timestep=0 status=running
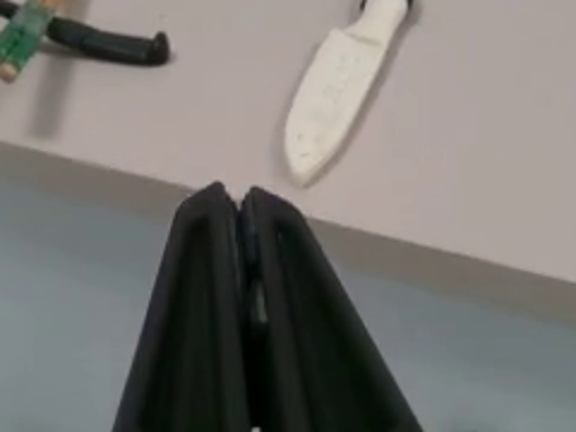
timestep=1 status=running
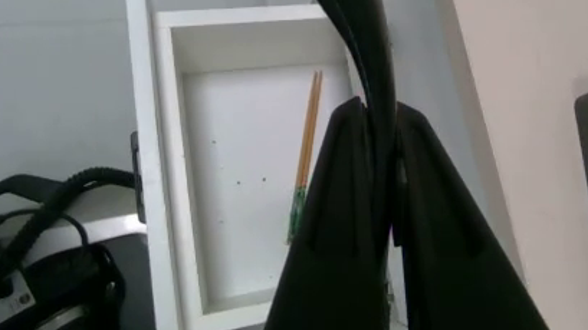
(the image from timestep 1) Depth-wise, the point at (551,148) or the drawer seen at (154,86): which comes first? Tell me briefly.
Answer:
Looks like the point at (551,148).
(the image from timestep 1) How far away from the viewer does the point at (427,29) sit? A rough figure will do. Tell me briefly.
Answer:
Close to 282 millimetres.
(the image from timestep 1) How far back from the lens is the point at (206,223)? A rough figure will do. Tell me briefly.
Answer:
The camera is 598 millimetres from the point at (206,223).
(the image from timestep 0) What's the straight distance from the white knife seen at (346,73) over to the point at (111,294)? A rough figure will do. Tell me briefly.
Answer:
Straight line: 140 millimetres.
